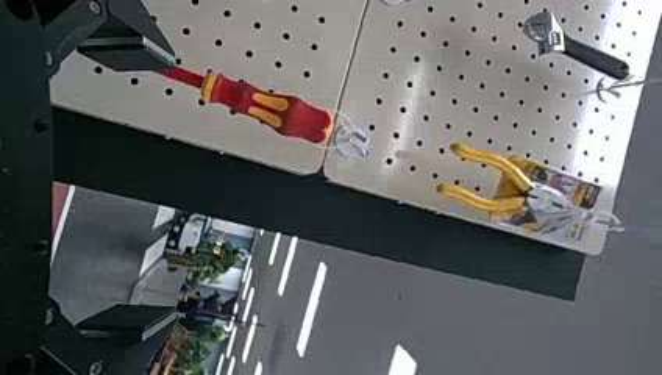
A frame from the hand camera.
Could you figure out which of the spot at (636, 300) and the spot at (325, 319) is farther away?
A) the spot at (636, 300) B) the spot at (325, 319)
B
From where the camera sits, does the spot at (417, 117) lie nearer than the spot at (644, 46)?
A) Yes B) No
A
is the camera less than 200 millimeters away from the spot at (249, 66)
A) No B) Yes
A
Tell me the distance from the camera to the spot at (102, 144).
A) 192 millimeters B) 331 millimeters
B
